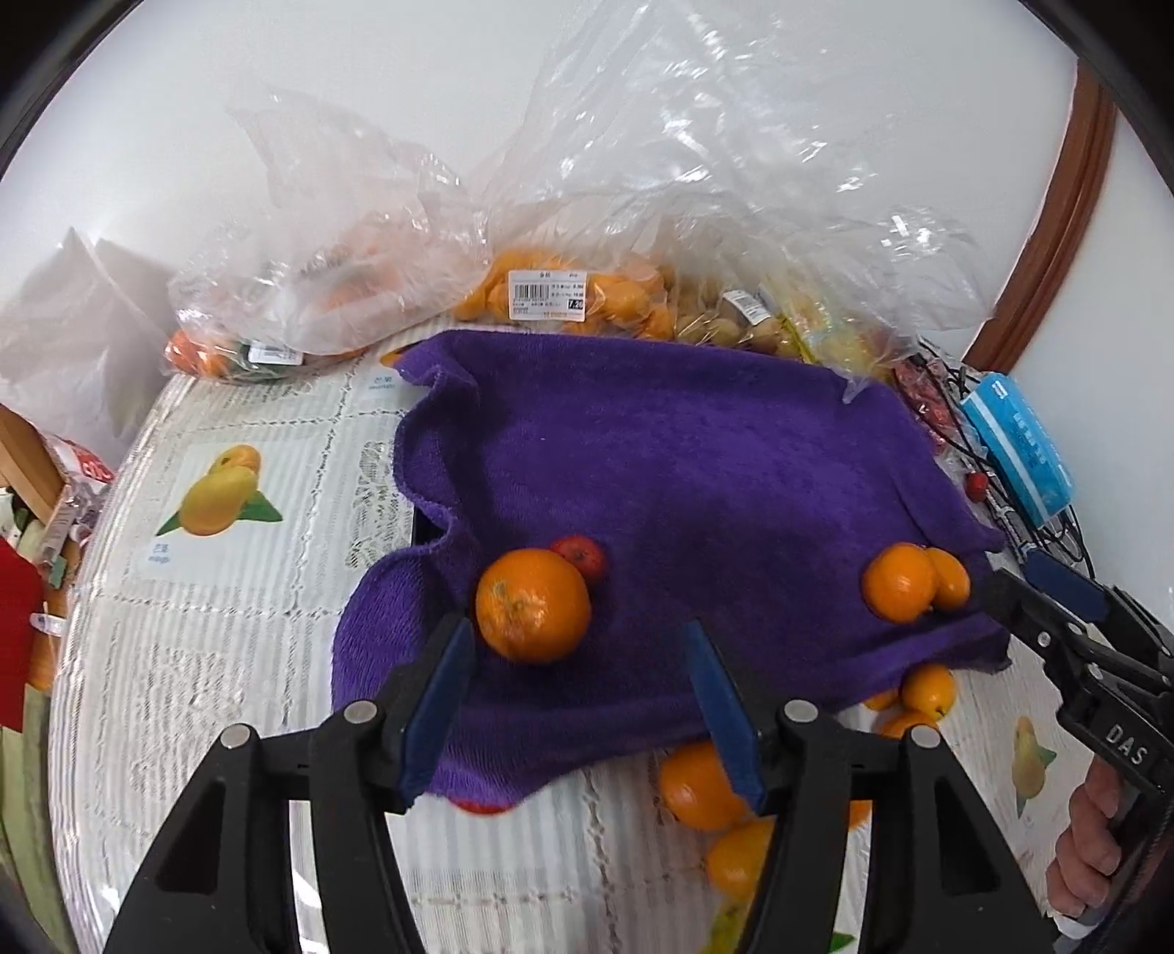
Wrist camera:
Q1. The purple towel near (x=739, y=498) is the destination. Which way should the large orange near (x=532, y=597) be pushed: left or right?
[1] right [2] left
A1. 1

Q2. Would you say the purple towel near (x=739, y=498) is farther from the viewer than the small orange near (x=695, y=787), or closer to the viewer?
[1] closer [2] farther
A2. 2

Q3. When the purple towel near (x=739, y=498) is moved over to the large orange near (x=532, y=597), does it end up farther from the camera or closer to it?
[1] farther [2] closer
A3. 2

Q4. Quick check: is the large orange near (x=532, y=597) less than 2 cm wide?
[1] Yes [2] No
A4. 2

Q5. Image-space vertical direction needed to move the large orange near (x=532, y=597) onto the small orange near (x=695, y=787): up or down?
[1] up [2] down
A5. 2

